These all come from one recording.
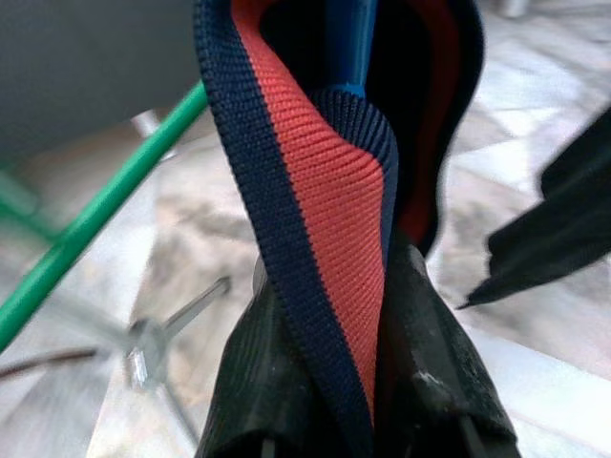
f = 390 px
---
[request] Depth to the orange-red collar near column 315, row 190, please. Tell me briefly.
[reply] About 2.2 inches from the camera.
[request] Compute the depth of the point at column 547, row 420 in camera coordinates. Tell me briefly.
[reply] It's about 25.6 inches away.
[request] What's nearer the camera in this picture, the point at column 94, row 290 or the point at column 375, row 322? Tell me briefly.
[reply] The point at column 375, row 322 is nearer the lens.
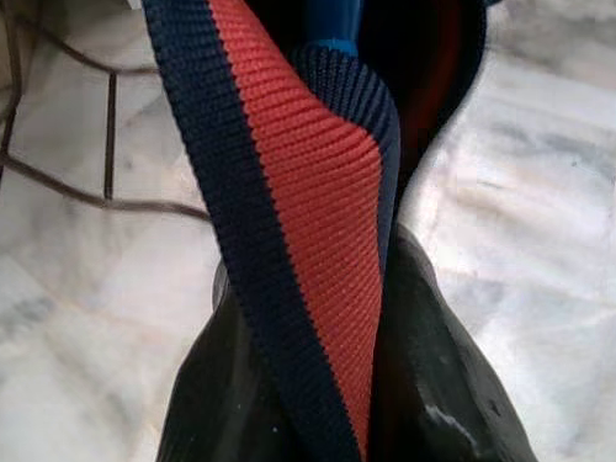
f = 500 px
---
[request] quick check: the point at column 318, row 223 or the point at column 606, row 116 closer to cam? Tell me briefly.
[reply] Pretty sure it's the point at column 318, row 223.
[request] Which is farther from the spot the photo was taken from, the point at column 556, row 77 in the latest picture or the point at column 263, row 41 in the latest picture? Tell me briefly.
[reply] That would be the point at column 556, row 77 in the latest picture.
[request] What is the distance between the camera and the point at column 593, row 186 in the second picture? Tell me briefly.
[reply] 36.7 inches from the camera.
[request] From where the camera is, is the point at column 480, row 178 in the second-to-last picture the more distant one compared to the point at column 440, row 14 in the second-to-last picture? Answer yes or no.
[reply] Yes
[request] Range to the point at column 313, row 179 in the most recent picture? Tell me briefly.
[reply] Maybe 2.2 inches.
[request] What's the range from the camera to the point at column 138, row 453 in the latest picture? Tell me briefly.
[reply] The camera is 30.5 inches from the point at column 138, row 453 in the latest picture.
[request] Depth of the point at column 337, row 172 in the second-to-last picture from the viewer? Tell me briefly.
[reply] Somewhere near 2.3 inches.
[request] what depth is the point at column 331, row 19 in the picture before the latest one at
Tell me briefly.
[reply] That's 2.6 inches.
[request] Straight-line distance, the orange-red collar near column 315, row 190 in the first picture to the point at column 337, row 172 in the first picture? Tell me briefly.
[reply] approx 0.2 inches
